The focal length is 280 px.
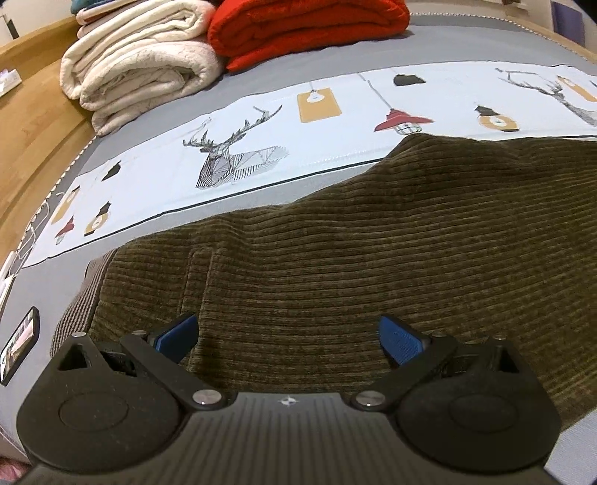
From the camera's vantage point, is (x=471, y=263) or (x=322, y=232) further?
(x=322, y=232)

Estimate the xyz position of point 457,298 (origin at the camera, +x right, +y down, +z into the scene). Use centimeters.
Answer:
(10.5, 3.1, 15.1)

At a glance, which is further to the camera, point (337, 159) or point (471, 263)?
point (337, 159)

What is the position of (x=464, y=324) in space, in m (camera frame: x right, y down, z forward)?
(0.106, 0.045, 0.140)

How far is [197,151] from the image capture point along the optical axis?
409mm

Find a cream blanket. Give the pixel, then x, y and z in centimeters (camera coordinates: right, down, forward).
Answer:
[141, 63], at (-43.9, -55.0, 59.9)

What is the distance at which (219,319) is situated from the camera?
0.570ft

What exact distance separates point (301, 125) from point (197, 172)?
0.518 feet

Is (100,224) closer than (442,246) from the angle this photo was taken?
No

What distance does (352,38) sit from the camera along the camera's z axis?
2.026 feet

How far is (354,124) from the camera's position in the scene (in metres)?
0.327

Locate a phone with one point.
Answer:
[20,343]

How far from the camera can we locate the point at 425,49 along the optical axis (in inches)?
19.38

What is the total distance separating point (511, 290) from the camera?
14.0 cm

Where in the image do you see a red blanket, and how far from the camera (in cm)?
[309,26], 59.3 cm

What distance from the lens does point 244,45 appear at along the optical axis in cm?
64.1

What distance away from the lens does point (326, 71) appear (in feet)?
1.626

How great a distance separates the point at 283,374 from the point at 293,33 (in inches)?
32.69

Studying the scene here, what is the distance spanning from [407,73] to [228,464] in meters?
0.562

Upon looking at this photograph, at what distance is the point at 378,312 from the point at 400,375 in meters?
0.096
